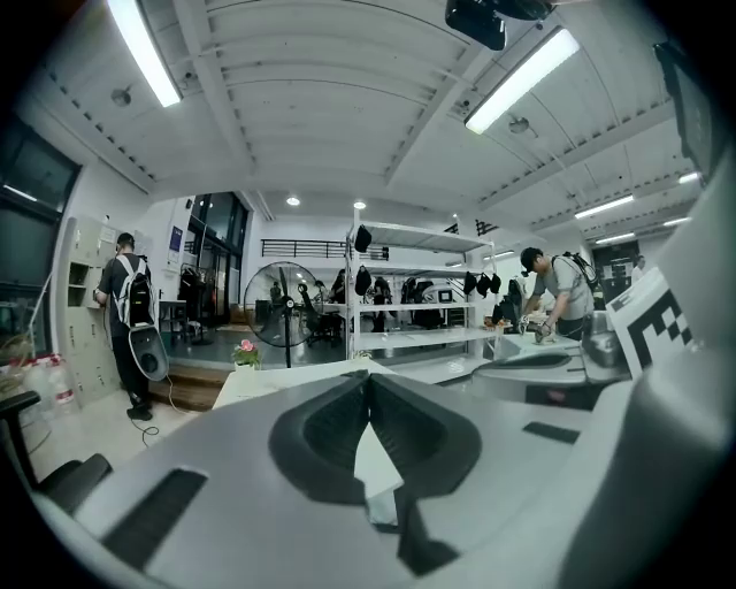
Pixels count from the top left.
Is the spot at pixel x=453, y=208 less than 1 meter out from the lens? Yes or no? No
Taking the spot at pixel x=366, y=366 as the closer one, how much farther is the spot at pixel x=358, y=230, in m? Number only. 0.8
What's the distance from my viewpoint to the spot at pixel x=496, y=335, in m? Number only. 2.0
Find the depth of the spot at pixel x=362, y=227. In m, please. Number only. 1.6
